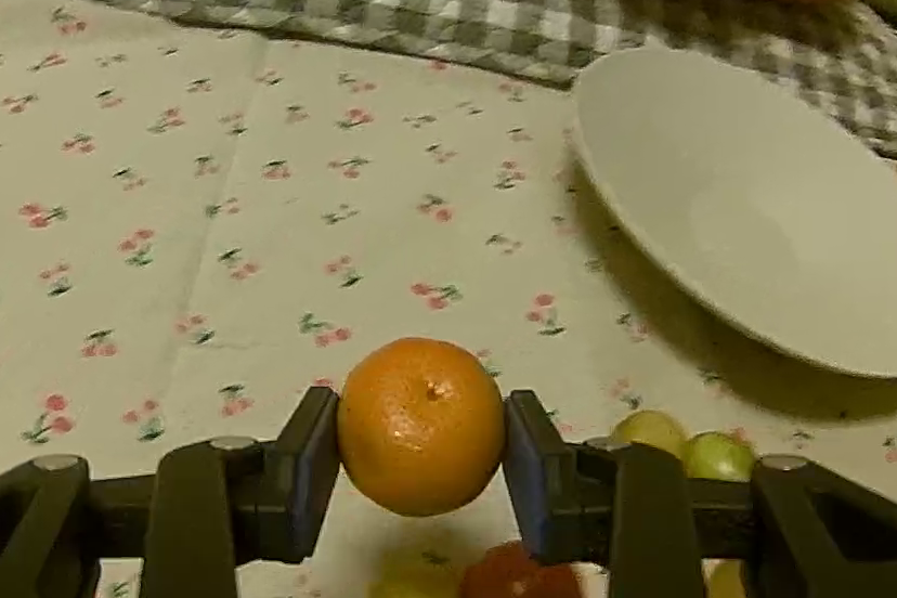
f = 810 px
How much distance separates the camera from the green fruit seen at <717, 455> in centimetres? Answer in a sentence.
That's 24.1 centimetres.

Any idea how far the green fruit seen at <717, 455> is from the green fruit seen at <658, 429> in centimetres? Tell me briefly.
2.3 centimetres or so.

